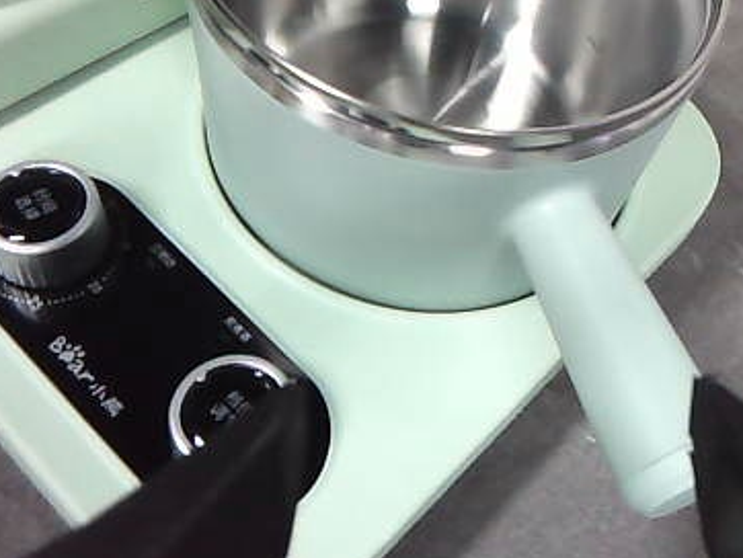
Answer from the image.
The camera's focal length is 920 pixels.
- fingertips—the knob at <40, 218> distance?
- Roughly 192 mm
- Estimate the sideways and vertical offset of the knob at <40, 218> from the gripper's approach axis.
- 130 mm left / 31 mm down
